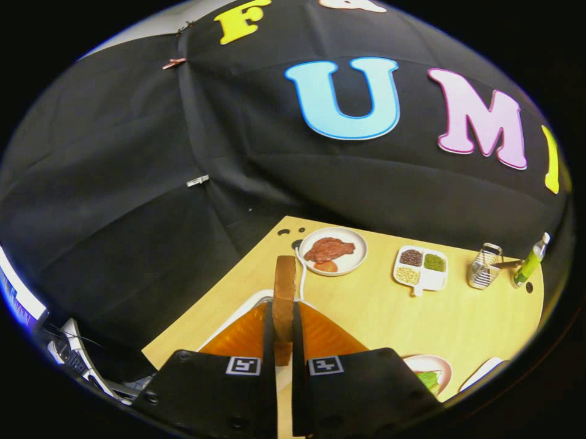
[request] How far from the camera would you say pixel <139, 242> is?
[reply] 586mm
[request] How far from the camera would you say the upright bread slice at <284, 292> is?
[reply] 127mm
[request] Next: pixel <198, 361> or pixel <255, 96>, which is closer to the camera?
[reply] pixel <198, 361>
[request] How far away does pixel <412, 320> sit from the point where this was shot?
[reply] 339mm
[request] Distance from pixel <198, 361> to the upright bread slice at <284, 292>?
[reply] 79mm
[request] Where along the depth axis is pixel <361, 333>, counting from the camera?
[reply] 349mm
